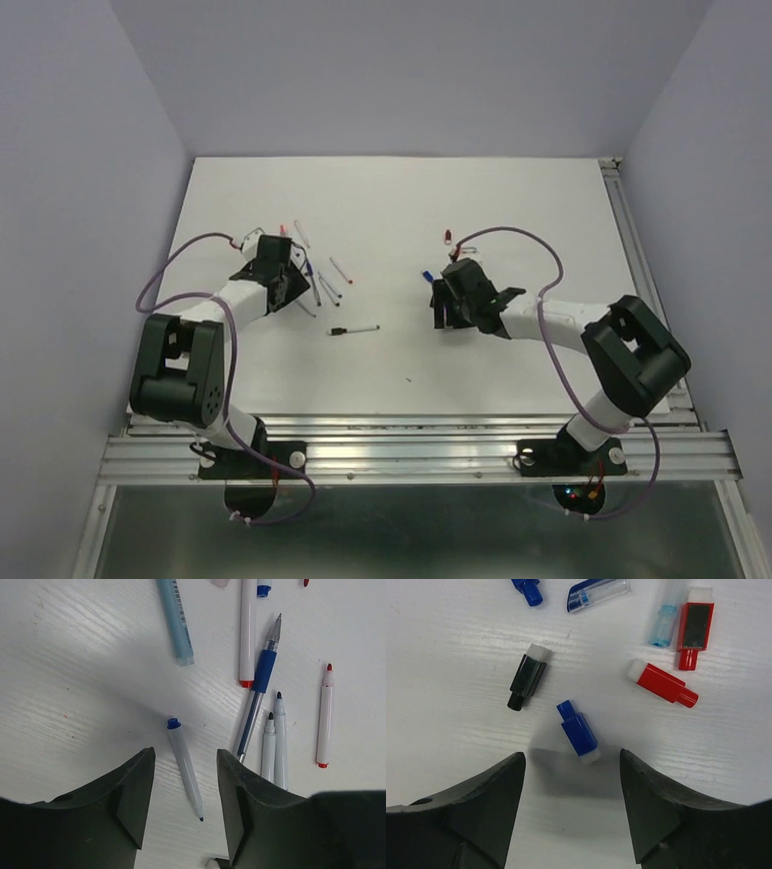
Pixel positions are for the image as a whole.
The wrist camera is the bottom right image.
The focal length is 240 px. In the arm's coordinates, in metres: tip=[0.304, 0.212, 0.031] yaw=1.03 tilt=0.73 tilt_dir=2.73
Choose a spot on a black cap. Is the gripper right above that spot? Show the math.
Black cap: at (526, 677)
Spot straight below the gripper: (573, 754)
Gap right in the picture: about -0.024 m
Gap up in the picture: about 0.048 m
Picture right, in the arm's axes = (cos(yaw), sin(yaw)) = (cos(1.03), sin(1.03)) = (0.515, 0.857)
Picture up, in the arm's axes = (-sin(yaw), cos(yaw)) = (-0.857, 0.515)
Move = gap right * picture right + gap up * picture up = -0.024 * (0.515, 0.857) + 0.048 * (-0.857, 0.515) = (-0.053, 0.004) m
Goal = tip + move = (0.304, 0.212) + (-0.053, 0.004) = (0.251, 0.216) m
Distance to move = sqrt((-0.053)^2 + 0.004^2) = 0.053 m
Lined up (within 0.02 m)? 0.053 >= 0.02, so no
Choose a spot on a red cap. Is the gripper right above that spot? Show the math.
Red cap: at (660, 683)
Spot straight below the gripper: (573, 754)
Gap right in the picture: about 0.050 m
Gap up in the picture: about 0.044 m
Picture right, in the arm's axes = (cos(yaw), sin(yaw)) = (cos(1.03), sin(1.03)) = (0.515, 0.857)
Picture up, in the arm's axes = (-sin(yaw), cos(yaw)) = (-0.857, 0.515)
Move = gap right * picture right + gap up * picture up = 0.050 * (0.515, 0.857) + 0.044 * (-0.857, 0.515) = (-0.012, 0.066) m
Goal = tip + move = (0.304, 0.212) + (-0.012, 0.066) = (0.292, 0.278) m
Distance to move = sqrt((-0.012)^2 + 0.066^2) = 0.067 m
Lined up (within 0.02 m)? 0.067 >= 0.02, so no
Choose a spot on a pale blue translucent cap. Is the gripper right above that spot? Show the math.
Pale blue translucent cap: at (662, 624)
Spot straight below the gripper: (573, 754)
Gap right in the picture: about 0.052 m
Gap up in the picture: about 0.075 m
Picture right, in the arm's axes = (cos(yaw), sin(yaw)) = (cos(1.03), sin(1.03)) = (0.515, 0.857)
Picture up, in the arm's axes = (-sin(yaw), cos(yaw)) = (-0.857, 0.515)
Move = gap right * picture right + gap up * picture up = 0.052 * (0.515, 0.857) + 0.075 * (-0.857, 0.515) = (-0.037, 0.083) m
Goal = tip + move = (0.304, 0.212) + (-0.037, 0.083) = (0.267, 0.295) m
Distance to move = sqrt((-0.037)^2 + 0.083^2) = 0.091 m
Lined up (within 0.02 m)? 0.091 >= 0.02, so no
